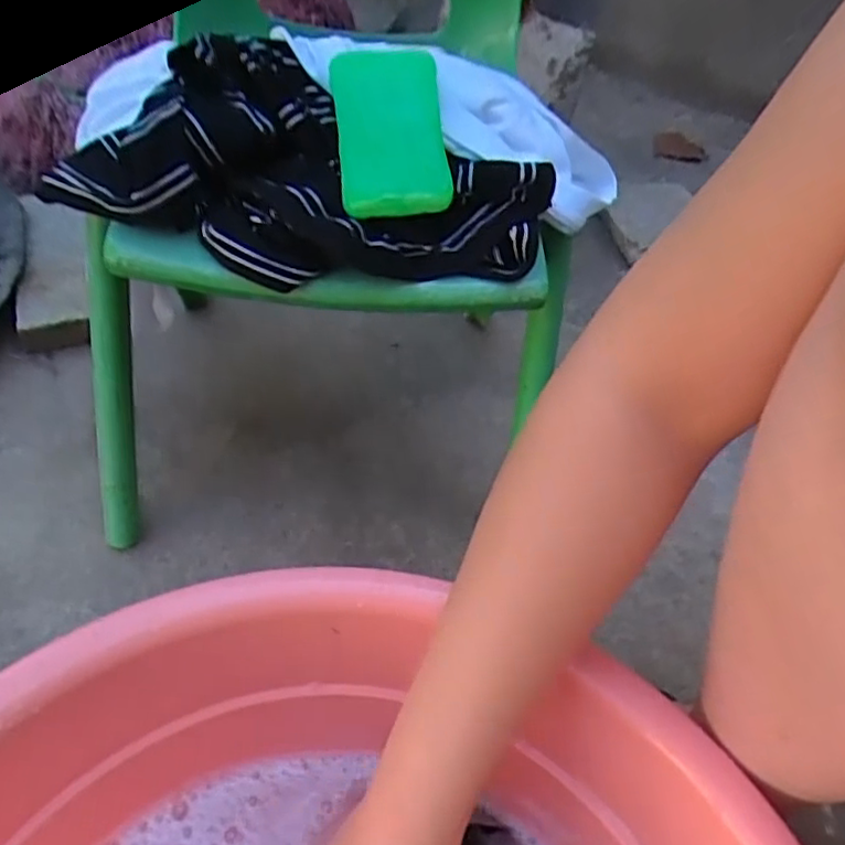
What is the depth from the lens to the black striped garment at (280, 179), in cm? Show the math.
Opposite edges: (139, 111), (534, 264)
Physical size across the line of sight ≈ 25.3 cm
Size in the image = √((534 − 139)² + (264 − 111)²) = 424 px
Focal length ≈ 720 px
Depth = focal length × physical size ÷ size in the image = 720 × 25.3 ÷ 424 = 43.0 cm
